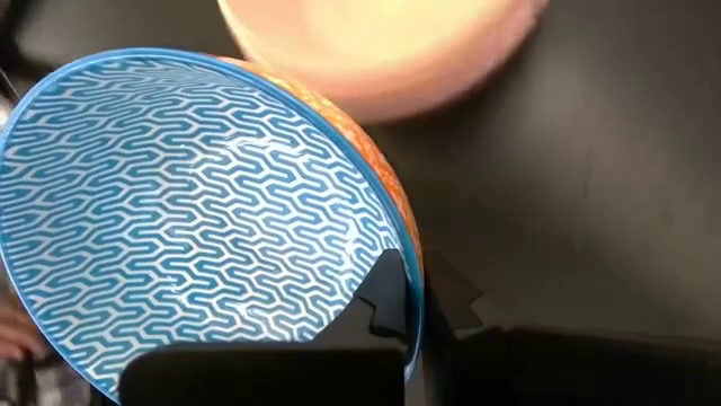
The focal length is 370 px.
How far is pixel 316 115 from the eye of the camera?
95 mm

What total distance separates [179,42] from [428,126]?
0.242 meters

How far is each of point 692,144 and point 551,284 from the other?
0.324ft

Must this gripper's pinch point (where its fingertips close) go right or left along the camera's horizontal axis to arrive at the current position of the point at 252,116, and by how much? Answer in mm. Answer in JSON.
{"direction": "left", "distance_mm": 45}

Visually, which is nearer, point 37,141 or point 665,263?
point 37,141

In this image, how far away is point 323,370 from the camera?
34 millimetres

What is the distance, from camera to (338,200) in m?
0.120

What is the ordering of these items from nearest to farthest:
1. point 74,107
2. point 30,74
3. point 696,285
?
point 74,107
point 696,285
point 30,74

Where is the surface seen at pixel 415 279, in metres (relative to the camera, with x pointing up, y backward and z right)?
(-0.017, -0.085, 0.013)

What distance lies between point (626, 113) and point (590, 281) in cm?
9.3

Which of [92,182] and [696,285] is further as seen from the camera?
[696,285]

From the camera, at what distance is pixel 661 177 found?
0.187 m

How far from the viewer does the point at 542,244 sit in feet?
0.692

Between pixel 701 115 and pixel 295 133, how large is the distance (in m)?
0.201

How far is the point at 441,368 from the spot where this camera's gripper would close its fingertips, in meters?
0.042

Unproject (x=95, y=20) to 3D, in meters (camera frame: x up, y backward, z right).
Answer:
(0.190, -0.375, -0.276)

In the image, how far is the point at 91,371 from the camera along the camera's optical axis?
0.424 ft

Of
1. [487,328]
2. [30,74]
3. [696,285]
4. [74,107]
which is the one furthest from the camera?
[30,74]

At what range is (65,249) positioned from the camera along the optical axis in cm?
13.0

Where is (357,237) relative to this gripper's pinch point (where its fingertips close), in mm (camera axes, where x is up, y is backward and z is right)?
(8, -12, -12)

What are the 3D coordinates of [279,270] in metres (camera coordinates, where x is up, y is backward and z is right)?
(-0.024, -0.133, -0.030)

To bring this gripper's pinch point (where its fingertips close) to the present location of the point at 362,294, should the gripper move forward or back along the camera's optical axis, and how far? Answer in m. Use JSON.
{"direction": "back", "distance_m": 0.034}

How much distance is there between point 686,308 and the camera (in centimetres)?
18.3

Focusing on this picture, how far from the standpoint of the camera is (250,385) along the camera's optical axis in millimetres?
35

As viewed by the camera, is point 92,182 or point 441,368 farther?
point 92,182

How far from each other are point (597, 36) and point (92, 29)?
45.4cm

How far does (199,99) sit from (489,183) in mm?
169
